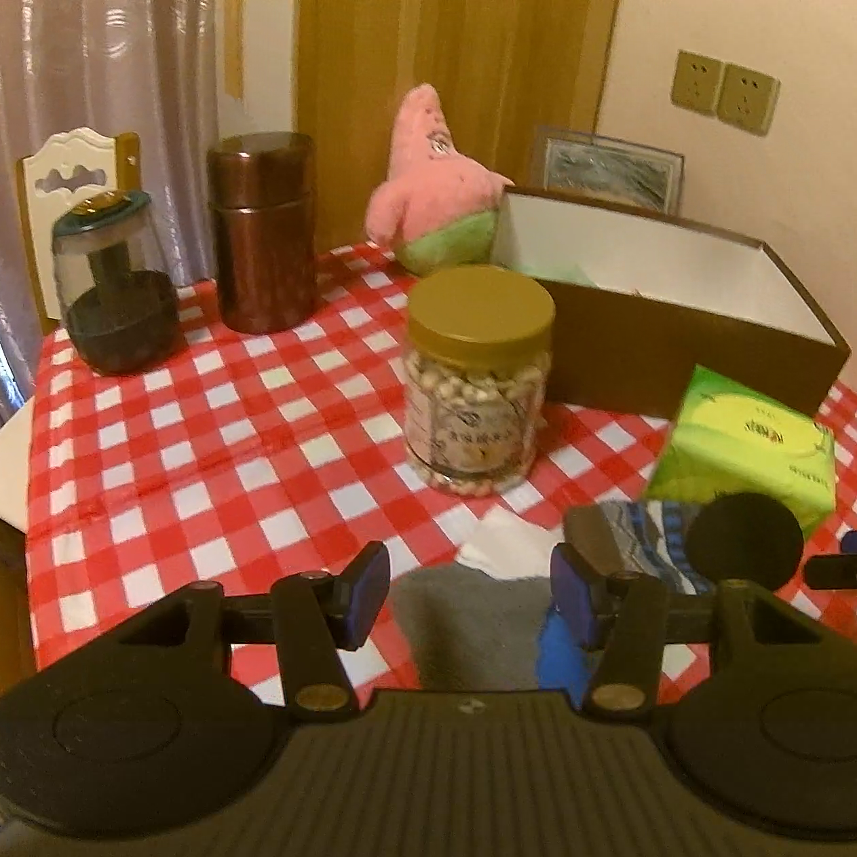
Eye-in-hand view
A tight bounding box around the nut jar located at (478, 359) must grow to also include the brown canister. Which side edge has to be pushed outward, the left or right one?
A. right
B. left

B

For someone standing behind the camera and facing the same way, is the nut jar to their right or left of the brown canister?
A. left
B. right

B

